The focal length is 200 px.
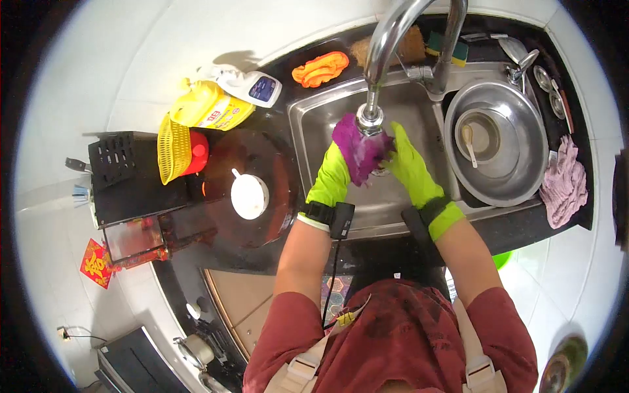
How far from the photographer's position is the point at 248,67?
1.389 ft

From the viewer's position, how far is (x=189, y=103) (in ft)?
1.218

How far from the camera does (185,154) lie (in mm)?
497

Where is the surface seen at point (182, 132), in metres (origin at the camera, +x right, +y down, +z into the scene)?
(-0.434, -0.213, 0.493)

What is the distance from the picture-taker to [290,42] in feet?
1.203

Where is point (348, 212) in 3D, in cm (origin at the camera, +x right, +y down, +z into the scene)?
(4.9, 2.3, 36.8)

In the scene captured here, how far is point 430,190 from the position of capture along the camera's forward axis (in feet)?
1.156

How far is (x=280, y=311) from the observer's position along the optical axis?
272 millimetres

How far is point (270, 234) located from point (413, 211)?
380 millimetres

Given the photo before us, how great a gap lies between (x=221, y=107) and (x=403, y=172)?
0.468 m

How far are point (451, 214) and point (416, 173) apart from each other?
0.105 meters

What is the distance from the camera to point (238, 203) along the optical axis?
18.80 inches

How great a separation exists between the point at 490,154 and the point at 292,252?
592 millimetres

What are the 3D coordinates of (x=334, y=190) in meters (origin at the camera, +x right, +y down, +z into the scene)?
(0.025, -0.020, 0.394)

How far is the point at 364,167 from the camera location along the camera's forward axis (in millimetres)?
404

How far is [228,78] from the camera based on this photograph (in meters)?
0.350
